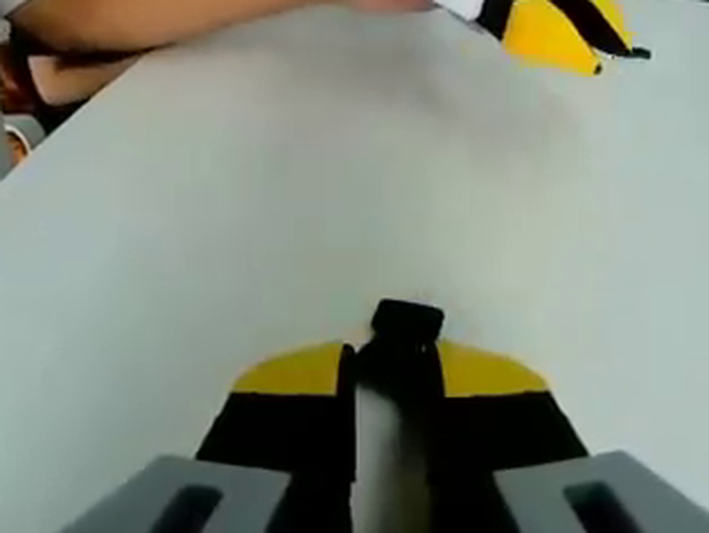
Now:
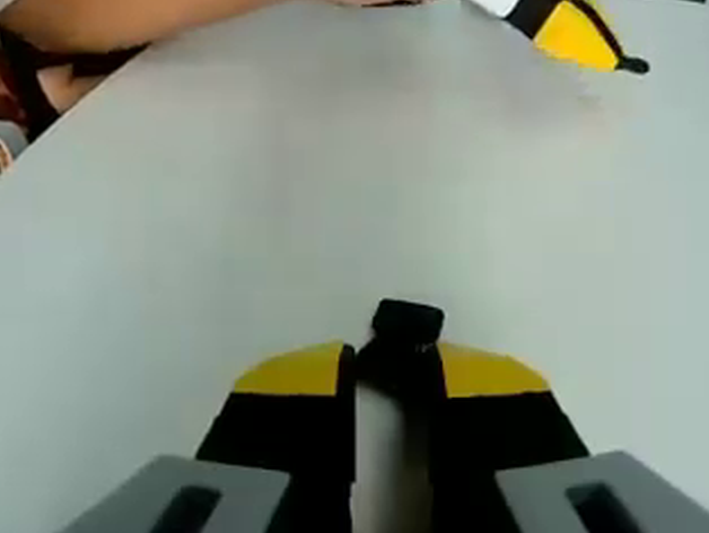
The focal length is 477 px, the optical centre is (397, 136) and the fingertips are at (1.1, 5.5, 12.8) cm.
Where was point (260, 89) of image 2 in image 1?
[269, 90]
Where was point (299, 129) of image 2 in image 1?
[304, 132]
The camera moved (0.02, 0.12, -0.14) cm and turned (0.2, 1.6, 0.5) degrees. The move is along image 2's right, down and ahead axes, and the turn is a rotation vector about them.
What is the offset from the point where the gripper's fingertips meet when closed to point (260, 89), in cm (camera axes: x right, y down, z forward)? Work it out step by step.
In image 1: (269, 90)
Lens distortion: small
Corrected for the turn = (269, 90) rotated by (-0.2, -1.6, -0.5) degrees = (254, 93)
Disparity in x = 254 - 260 = -6 px, too small to triangulate
Depth by eye ~ 31.4 cm
Right of the camera ~ -9.3 cm
Down from the camera ~ -3.2 cm
From the fingertips = (right, down, depth) - fingertips = (-9.3, -3.2, 31.4) - (1.1, 5.5, 12.8) = (-10.4, -8.7, 18.6) cm
Between the fingers? no
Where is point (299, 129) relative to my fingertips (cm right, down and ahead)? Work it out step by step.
In image 1: (304, 132)
Lens distortion: small
Corrected for the turn = (304, 132) rotated by (-0.2, -1.6, -0.5) degrees = (290, 135)
Disparity in x = 290 - 299 = -9 px, too small to triangulate
Depth by eye ~ 26.2 cm
Right of the camera = (x - centre x) * depth / focal length = (299 - 397) * 26.2 / 477 = -5.4 cm
Down from the camera = (y - centre y) * depth / focal length = (129 - 136) * 26.2 / 477 = -0.4 cm
From the fingertips = (right, down, depth) - fingertips = (-5.4, -0.4, 26.2) - (1.1, 5.5, 12.8) = (-6.5, -5.9, 13.4) cm
Between the fingers? no
